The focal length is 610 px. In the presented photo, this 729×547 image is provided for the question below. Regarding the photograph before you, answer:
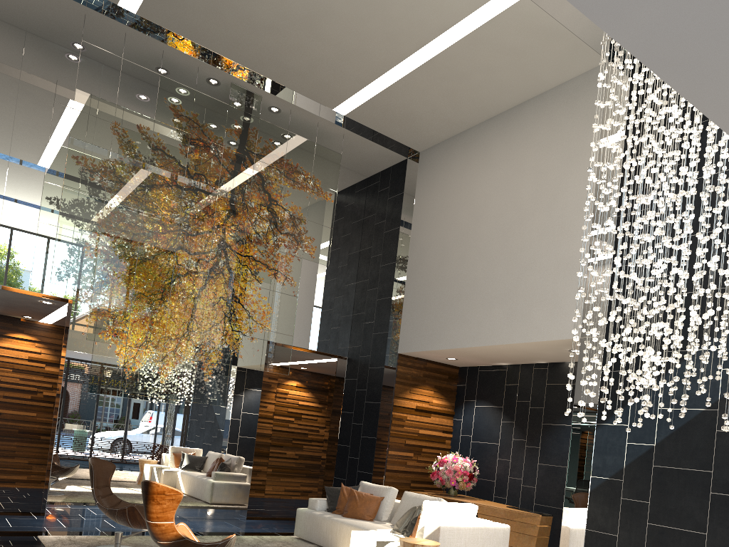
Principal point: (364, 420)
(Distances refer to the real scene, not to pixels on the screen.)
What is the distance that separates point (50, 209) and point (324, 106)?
387 cm

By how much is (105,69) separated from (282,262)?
334 centimetres

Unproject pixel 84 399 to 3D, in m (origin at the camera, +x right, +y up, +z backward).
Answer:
(-3.68, 0.29, -8.07)

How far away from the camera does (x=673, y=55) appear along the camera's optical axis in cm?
206

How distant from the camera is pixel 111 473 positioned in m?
6.49

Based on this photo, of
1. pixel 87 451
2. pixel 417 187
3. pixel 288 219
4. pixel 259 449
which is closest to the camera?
pixel 87 451

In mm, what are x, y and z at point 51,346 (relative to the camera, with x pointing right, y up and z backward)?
(-5319, 1267, -10435)

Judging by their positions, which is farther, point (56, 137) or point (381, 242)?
point (381, 242)

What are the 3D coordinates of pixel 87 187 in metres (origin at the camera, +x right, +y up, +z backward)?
(-3.23, 2.72, -7.15)

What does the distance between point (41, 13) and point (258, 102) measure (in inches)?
104

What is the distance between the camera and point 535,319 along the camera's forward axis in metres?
7.30

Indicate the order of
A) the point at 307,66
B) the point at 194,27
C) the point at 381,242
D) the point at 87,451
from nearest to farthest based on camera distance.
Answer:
the point at 194,27 < the point at 307,66 < the point at 87,451 < the point at 381,242

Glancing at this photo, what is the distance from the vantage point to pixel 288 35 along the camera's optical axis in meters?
7.06

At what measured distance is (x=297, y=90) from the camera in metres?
8.17

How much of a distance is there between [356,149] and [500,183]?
2762mm

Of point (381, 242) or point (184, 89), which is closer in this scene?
point (184, 89)

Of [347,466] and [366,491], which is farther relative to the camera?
[347,466]

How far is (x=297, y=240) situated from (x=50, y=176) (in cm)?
321

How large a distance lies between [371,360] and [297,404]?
379 centimetres

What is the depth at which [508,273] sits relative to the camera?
7730 millimetres

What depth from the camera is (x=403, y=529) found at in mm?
6745

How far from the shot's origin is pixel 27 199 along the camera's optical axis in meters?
7.60

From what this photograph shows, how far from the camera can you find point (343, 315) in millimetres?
10396
